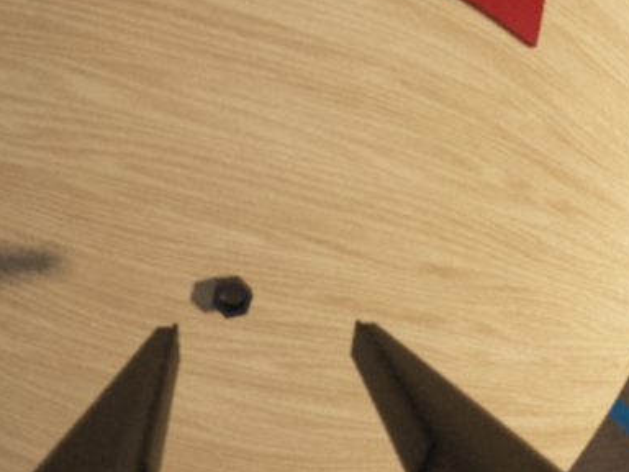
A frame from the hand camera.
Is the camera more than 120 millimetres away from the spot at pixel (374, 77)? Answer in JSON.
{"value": true}
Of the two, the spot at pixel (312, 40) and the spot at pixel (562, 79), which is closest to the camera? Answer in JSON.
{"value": "spot at pixel (312, 40)"}
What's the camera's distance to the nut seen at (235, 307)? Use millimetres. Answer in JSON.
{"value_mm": 174}
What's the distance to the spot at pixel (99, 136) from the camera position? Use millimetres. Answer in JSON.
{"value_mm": 145}
